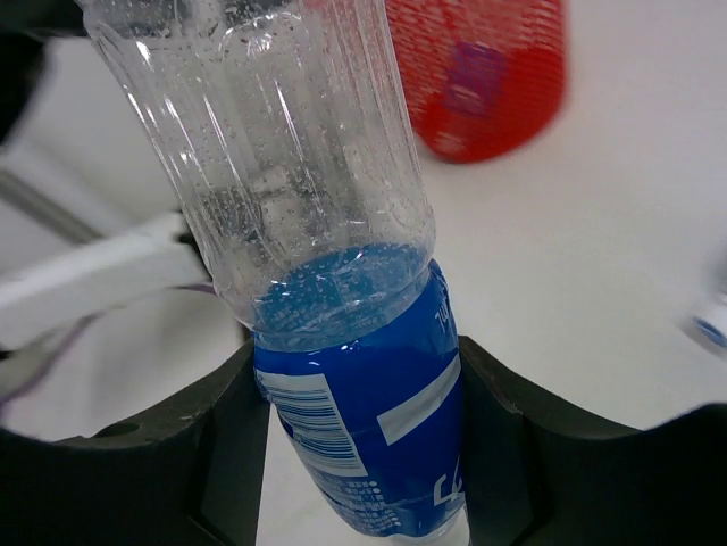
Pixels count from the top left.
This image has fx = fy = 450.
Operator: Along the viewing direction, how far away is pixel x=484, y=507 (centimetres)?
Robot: It's about 10.1 centimetres away.
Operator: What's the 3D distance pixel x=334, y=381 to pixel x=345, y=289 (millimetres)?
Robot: 21 millimetres
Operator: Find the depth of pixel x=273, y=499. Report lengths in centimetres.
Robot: Estimated at 39.3 centimetres.
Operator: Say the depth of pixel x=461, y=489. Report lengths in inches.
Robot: The camera is 5.2 inches from pixel x=461, y=489.
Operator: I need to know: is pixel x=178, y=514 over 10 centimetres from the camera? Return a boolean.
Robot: false
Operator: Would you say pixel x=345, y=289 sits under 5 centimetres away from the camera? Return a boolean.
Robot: false
